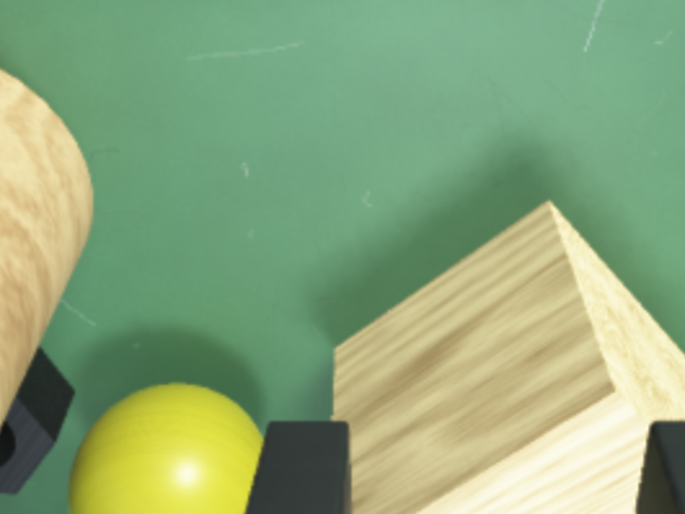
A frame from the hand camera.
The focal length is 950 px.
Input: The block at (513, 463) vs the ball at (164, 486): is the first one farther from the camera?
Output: no
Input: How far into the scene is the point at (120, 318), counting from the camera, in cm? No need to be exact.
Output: 22 cm
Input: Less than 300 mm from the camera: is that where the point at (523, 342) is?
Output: yes
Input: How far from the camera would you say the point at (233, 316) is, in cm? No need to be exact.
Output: 22 cm
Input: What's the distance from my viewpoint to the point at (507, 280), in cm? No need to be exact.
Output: 19 cm
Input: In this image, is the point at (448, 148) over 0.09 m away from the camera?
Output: yes
